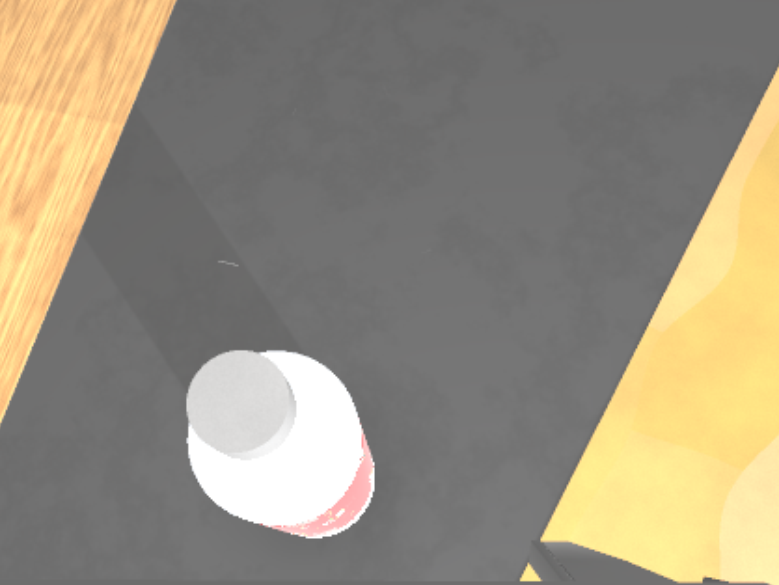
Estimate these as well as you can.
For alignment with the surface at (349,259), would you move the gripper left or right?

Right.

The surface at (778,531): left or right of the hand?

Right.

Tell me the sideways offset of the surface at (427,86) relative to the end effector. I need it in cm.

9.3 centimeters to the right.

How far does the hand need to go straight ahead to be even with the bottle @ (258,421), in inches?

3.0 inches.

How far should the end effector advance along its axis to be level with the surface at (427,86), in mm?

319 millimeters.

